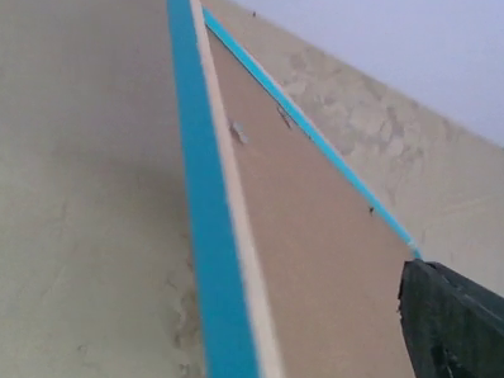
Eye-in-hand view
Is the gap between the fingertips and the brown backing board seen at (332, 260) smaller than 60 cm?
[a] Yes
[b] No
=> [a] Yes
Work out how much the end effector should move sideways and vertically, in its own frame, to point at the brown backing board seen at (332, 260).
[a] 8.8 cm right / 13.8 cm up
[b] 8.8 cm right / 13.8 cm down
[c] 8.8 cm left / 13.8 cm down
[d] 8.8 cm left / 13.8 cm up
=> [b] 8.8 cm right / 13.8 cm down
